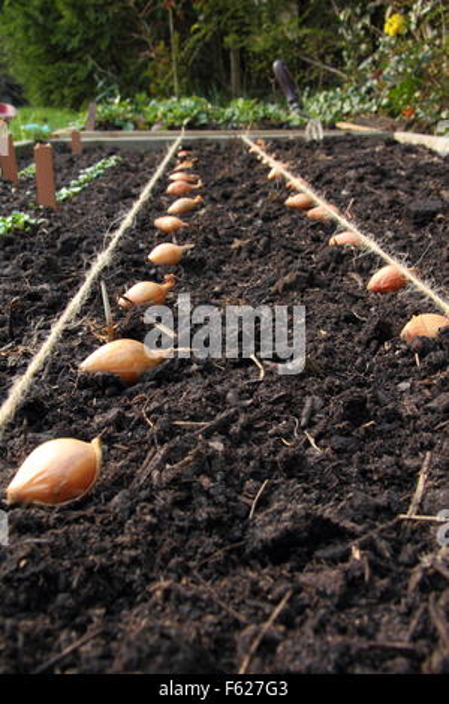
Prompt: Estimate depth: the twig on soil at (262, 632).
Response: about 34.8 centimetres

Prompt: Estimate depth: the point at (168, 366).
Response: about 44.0 centimetres

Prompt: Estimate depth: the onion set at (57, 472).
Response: about 38.4 centimetres

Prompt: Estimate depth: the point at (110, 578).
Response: about 36.1 centimetres

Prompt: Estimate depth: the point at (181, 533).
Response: about 37.3 centimetres

